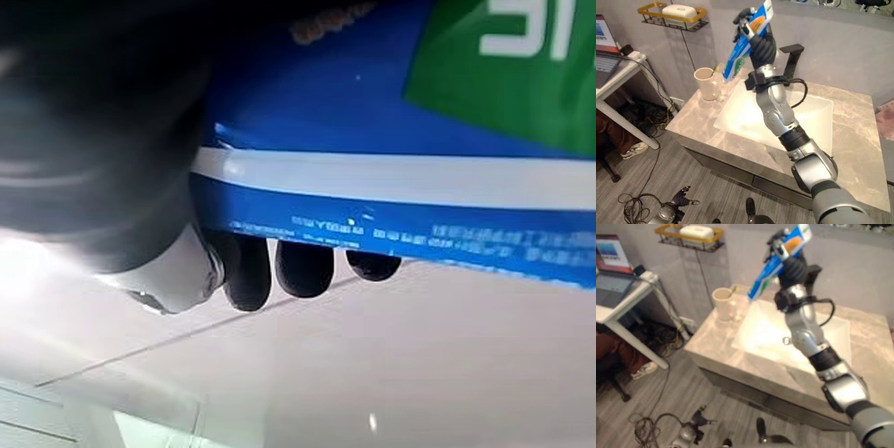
- viewer distance to pixel (341,163) (inches): 3.3
- viewer distance to pixel (48,34) (inches): 2.2
- viewer distance to pixel (201,130) (inches): 3.5
- viewer distance to pixel (168,292) (inches): 4.0
